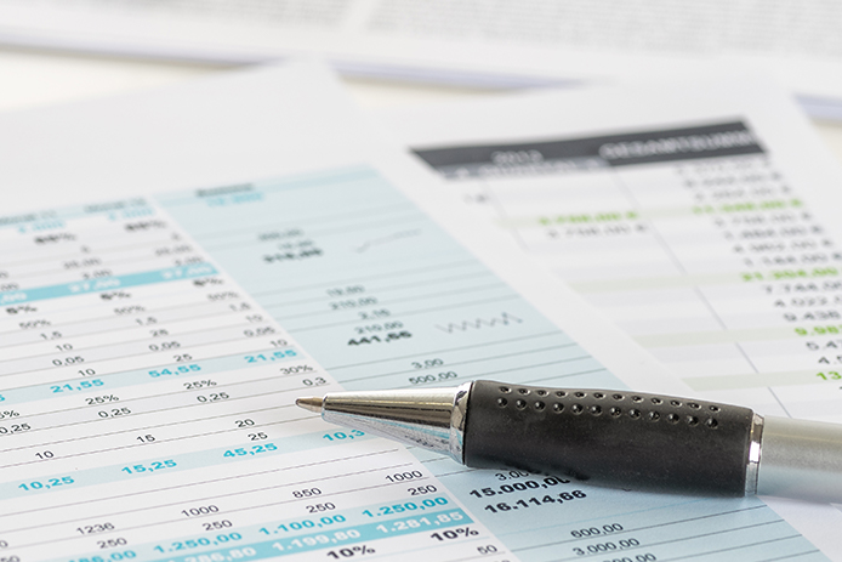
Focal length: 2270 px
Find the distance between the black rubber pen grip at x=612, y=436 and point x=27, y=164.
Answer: ~0.119 metres
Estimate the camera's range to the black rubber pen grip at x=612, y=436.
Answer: ~0.278 metres
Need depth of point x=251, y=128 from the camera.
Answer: ~0.376 metres
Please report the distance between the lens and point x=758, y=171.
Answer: ~0.371 metres
